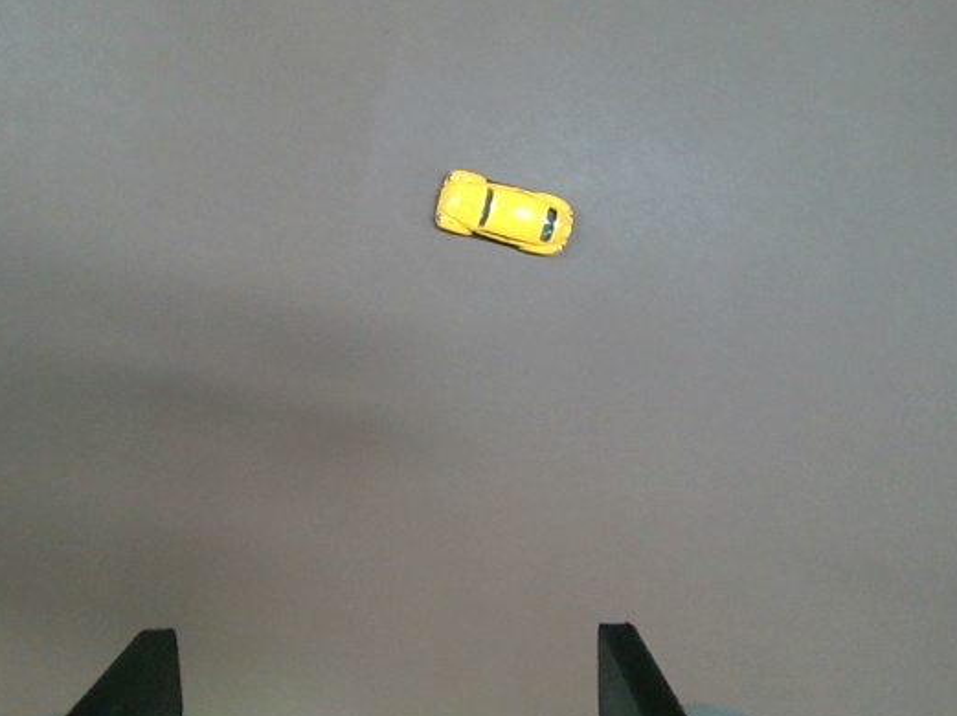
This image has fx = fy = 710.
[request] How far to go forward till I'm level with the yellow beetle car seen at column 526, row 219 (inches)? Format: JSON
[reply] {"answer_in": 15.2}
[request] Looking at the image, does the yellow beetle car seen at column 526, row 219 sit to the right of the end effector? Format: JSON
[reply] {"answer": true}
